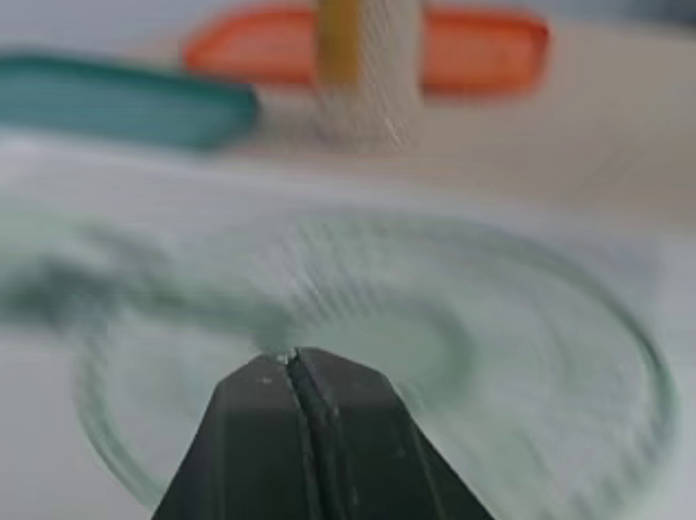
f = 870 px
<question>Please determine how far apart the spot at pixel x=580, y=301 and the spot at pixel x=284, y=328 are. (Unit: inches)</question>
<answer>2.4 inches</answer>
<question>Tell me how far into the scene the spot at pixel x=293, y=273 sits, measured from the camera. (Unit: inches)</question>
<answer>7.6 inches</answer>
<question>Tell me how far into the scene the spot at pixel x=633, y=387 sits, measured from the camera. (Unit: inches)</question>
<answer>6.5 inches</answer>
<question>Distance of the spot at pixel x=55, y=376 from camera < 10 inches? Answer yes or no.</question>
<answer>yes</answer>
<question>Which is nearer to the camera, would you say: the spot at pixel x=284, y=328 or the spot at pixel x=161, y=196?</question>
<answer>the spot at pixel x=284, y=328</answer>
<question>What is the depth value of the spot at pixel x=552, y=428? (Unit: inches)</question>
<answer>6.1 inches</answer>
<question>Estimate how far the spot at pixel x=293, y=273 lies from the spot at pixel x=55, y=376 in the physical scene. (Unit: inches)</question>
<answer>2.2 inches</answer>
<question>Estimate the distance between the camera and the spot at pixel x=580, y=301. (Unit: inches)</question>
<answer>7.2 inches</answer>
